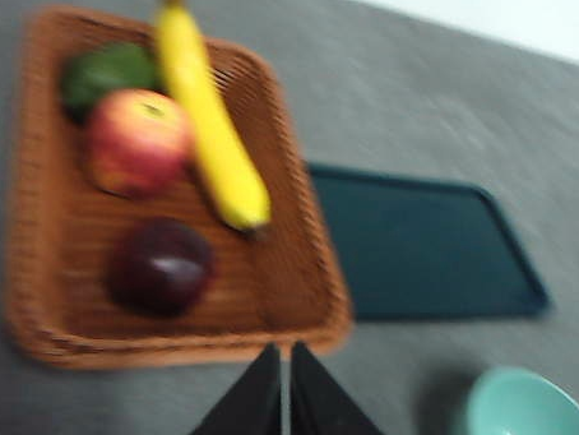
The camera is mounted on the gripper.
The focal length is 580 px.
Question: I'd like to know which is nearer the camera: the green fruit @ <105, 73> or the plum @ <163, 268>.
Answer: The plum is closer.

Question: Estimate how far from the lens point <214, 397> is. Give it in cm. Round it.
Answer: I'd estimate 36cm.

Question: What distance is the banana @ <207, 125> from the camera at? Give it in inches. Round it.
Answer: Around 17in.

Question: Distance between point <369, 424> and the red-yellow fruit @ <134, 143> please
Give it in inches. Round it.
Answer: I'd say 12in.

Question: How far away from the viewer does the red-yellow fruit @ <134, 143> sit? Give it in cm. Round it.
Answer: Around 37cm.

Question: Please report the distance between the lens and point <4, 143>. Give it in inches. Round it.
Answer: Approximately 16in.

